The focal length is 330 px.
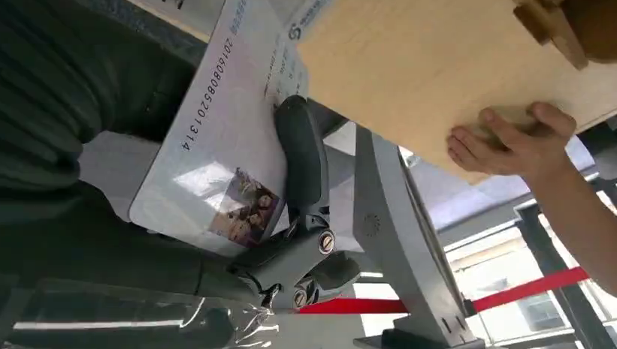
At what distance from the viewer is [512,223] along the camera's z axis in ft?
10.960

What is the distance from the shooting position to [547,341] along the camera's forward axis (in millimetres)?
2945

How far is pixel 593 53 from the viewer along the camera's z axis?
119mm

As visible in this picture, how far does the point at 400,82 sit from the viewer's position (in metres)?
0.303

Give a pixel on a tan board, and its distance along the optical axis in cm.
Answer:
(431, 63), 29.0 cm

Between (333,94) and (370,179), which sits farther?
(370,179)

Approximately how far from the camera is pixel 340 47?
0.825ft

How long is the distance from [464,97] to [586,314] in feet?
11.221

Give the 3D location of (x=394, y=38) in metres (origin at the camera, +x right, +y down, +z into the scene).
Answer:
(0.068, -0.107, 0.256)

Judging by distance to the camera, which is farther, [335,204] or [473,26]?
[335,204]

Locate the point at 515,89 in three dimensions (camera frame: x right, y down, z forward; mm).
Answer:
(227, -93, 355)

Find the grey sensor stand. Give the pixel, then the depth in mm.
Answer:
[397,244], 1220 mm

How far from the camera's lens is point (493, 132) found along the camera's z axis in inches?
15.74

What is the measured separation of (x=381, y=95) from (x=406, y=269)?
996mm

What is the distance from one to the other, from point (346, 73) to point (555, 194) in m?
0.332

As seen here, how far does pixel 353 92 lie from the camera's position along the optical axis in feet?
0.982

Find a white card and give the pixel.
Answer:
[221, 139]

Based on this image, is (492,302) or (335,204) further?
(335,204)

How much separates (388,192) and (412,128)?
39.75 inches

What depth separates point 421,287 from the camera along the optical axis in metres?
1.128
